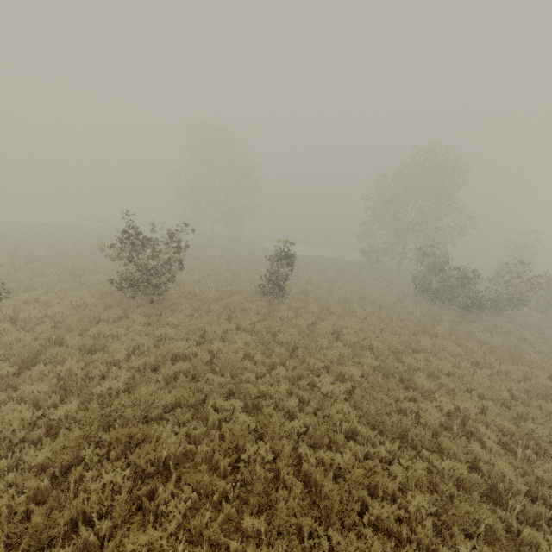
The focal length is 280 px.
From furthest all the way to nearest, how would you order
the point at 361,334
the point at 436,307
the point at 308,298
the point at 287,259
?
the point at 436,307
the point at 308,298
the point at 287,259
the point at 361,334

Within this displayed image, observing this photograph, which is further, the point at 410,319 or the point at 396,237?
the point at 396,237

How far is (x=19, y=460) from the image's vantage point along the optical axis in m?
4.65

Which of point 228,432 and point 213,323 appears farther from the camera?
point 213,323

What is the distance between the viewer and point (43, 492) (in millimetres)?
4281

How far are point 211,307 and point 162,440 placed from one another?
8.40 meters

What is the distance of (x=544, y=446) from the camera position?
6793 mm

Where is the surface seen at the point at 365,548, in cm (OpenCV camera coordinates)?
(133, 406, 411)

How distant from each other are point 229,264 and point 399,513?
2072cm

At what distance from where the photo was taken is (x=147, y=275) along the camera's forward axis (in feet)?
40.4

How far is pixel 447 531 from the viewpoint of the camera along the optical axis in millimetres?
4449

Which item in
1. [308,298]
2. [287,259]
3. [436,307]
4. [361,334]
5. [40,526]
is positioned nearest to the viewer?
[40,526]

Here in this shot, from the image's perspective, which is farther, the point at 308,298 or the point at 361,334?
the point at 308,298

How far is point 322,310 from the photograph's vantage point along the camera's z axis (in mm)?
14695

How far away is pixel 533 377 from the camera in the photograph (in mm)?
10438

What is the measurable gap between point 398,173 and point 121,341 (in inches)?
1232

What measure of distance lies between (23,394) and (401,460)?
797 cm

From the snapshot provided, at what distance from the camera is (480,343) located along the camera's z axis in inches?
545

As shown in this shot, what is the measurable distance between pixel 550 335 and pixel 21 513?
2371 centimetres

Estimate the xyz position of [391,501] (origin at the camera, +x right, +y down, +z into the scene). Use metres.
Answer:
(2.12, 4.15, 5.08)
